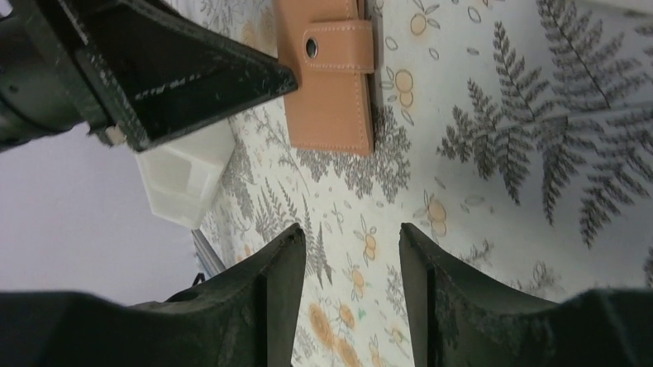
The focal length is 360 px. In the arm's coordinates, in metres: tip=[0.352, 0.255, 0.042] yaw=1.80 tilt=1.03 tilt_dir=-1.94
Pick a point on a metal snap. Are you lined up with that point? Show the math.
Metal snap: pixel (312, 46)
Going straight down, the gripper lands at: (418, 208)
Gap right in the image ≈ -0.055 m
Gap up in the image ≈ 0.072 m
Image right, in the arm's axes = (cos(yaw), sin(yaw)) = (cos(1.80), sin(1.80)) = (-0.227, 0.974)
Image up, in the arm's axes = (-sin(yaw), cos(yaw)) = (-0.974, -0.227)
Move = gap right × image right + gap up × image up = -0.055 × (-0.227, 0.974) + 0.072 × (-0.974, -0.227) = (-0.058, -0.070) m
Goal = tip + move = (0.352, 0.255) + (-0.058, -0.070) = (0.294, 0.185) m
Distance to move = √((-0.058)² + (-0.070)²) = 0.091 m
Lined up (within 0.02 m)? 0.091 ≥ 0.02, so no
